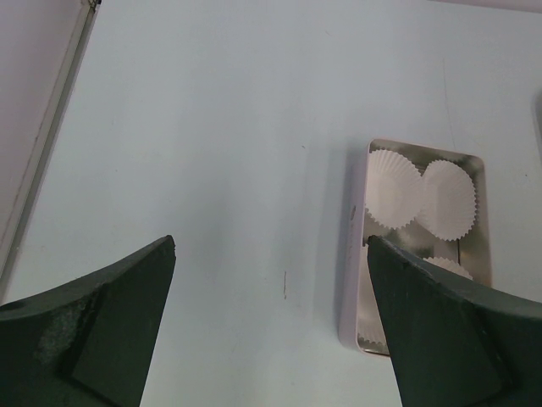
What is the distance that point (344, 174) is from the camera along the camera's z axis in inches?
13.69

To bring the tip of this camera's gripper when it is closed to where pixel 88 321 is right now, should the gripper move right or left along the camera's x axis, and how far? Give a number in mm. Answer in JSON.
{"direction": "left", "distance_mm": 44}

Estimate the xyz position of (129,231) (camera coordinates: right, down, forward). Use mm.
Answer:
(-137, 24, 313)

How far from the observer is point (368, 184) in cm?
33.6

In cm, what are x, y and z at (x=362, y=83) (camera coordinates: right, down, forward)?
(10.4, -14.4, 38.7)

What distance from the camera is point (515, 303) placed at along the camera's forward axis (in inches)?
2.92

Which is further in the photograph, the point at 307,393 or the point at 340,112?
the point at 340,112

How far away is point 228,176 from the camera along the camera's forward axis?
33.7 centimetres

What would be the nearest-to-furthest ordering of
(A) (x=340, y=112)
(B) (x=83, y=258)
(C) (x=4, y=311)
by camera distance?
(C) (x=4, y=311), (B) (x=83, y=258), (A) (x=340, y=112)

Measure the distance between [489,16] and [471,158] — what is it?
0.259 meters

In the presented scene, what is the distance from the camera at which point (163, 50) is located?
38.2 cm

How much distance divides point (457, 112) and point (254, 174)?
25.1cm

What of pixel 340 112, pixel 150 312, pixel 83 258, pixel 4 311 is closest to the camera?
pixel 4 311

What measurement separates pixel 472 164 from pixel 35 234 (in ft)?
1.376

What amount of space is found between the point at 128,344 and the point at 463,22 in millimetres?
524

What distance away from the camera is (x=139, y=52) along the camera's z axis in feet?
1.242

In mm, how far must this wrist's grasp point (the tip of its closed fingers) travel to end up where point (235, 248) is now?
171

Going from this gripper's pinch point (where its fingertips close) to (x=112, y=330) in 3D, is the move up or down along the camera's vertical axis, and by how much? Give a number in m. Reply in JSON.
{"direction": "down", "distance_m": 0.017}

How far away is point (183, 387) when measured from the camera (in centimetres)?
27.5

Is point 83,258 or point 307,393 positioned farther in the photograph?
point 83,258

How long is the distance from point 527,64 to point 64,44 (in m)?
0.580

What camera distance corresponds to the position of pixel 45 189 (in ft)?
1.051

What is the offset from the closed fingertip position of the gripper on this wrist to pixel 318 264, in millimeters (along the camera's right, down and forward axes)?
(44, 38, 166)

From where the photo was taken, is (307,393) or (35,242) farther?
(35,242)

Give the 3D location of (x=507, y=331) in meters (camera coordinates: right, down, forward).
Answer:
(0.043, 0.023, 0.060)

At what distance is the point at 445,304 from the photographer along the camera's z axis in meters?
0.082

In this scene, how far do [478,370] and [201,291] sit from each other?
259 millimetres
